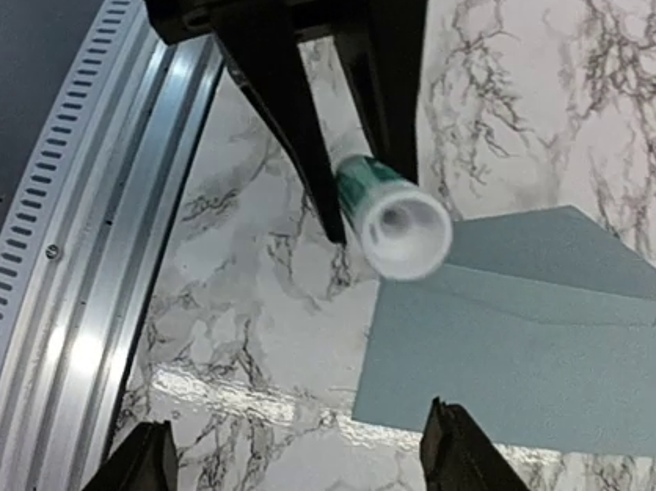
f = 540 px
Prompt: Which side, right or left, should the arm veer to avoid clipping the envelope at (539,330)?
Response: left

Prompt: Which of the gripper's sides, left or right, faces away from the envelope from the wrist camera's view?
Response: left

